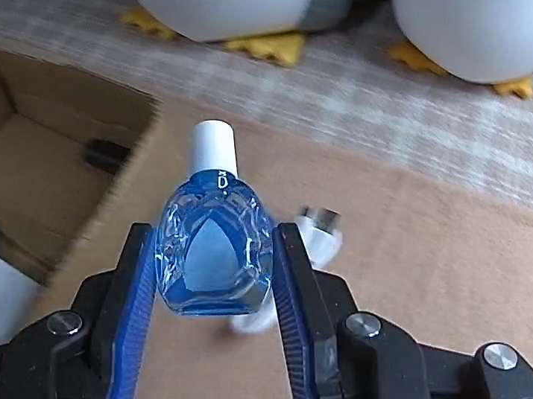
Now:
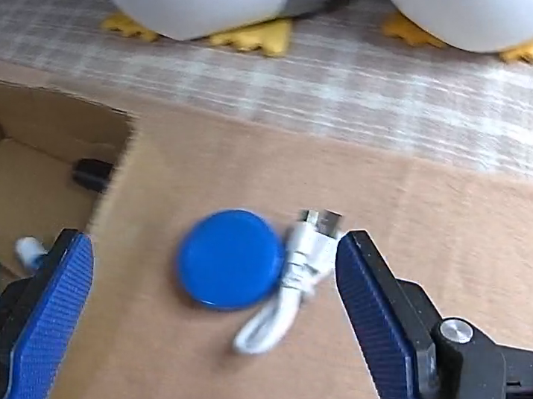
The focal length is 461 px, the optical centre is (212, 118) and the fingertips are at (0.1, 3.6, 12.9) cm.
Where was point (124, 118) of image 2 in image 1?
[149, 102]
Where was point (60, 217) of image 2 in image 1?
[66, 193]
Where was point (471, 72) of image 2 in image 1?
[467, 100]
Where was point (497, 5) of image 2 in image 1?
[496, 42]
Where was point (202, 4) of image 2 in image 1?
[224, 9]
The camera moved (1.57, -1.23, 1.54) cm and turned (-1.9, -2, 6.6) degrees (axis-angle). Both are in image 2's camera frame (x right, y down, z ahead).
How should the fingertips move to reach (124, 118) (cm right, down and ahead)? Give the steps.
In image 1: (149, 102)
Lens distortion: small
Without the rotation = (149, 102) rotated by (1.9, 2, -6.6) degrees = (163, 93)
Shift in x = 163 - 124 = 39 px
Pixels from centre = 163 - 212 = -49 px
Depth = (focal length * move right - pixels from centre * move ahead) / shift = (461 * 1.57 - (-49) * 1.54) / 39 = (723.77 - (-75.46)) / 39 = 799.23 / 39 = 20.5 cm
Right of the camera = (x - centre x) * depth / focal length = (124 - 212) * 20.5 / 461 = -3.9 cm
Down from the camera = (y - centre y) * depth / focal length = (118 - 118) * 20.5 / 461 = 0.0 cm
Offset = (right, down, depth) - fingertips = (-3.9, 0.0, 20.5) - (0.1, 3.6, 12.9) = (-4.0, -3.6, 7.6) cm
If I closed now, would that point be between the fingertips? no
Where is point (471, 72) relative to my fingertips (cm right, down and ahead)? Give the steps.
In image 1: (467, 100)
Lens distortion: large, but it mostly cancels out here
Without the rotation = (467, 100) rotated by (1.9, 2, -6.6) degrees = (484, 53)
Shift in y = 53 - 72 = -19 px
Pixels from centre = 53 - 118 = -65 px
Depth = (focal length * move down - pixels from centre * move ahead) / shift = (461 * (-1.23) - (-65) * 1.54) / (-19) = (-567.03 - (-100.1)) / (-19) = -466.93 / (-19) = 24.6 cm
Right of the camera: about 15.6 cm
Down from the camera: about -2.8 cm
Offset = (right, down, depth) - fingertips = (15.6, -2.8, 24.6) - (0.1, 3.6, 12.9) = (15.5, -6.4, 11.7) cm
If I closed now, would that point be between the fingertips? no
